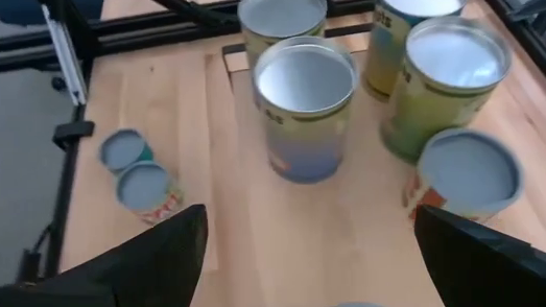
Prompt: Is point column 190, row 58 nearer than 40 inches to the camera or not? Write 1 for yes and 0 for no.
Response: 1

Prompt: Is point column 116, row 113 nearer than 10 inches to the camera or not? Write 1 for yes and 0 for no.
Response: 0

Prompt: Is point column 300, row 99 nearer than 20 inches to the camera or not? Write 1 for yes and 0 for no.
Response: 1

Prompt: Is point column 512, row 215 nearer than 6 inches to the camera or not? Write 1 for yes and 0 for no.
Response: 0

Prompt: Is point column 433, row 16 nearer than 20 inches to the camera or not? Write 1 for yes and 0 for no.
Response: 1

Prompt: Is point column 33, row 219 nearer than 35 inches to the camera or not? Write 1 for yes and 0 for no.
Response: 0

